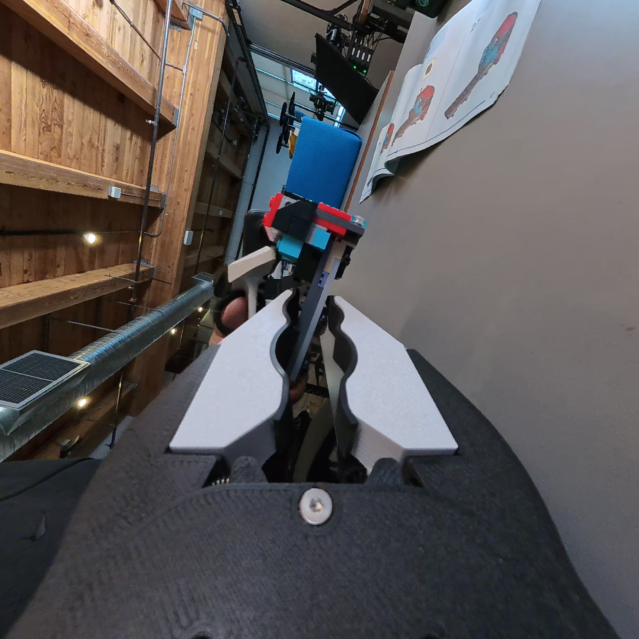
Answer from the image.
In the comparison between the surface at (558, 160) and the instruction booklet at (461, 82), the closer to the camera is the surface at (558, 160).
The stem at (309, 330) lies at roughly 5.2 in from the camera.
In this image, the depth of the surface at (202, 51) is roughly 151.5 in.
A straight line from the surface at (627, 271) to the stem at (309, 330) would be 4.3 in long.
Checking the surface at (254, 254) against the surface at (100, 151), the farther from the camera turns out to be the surface at (100, 151).
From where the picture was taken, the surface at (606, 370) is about 3.1 in away.
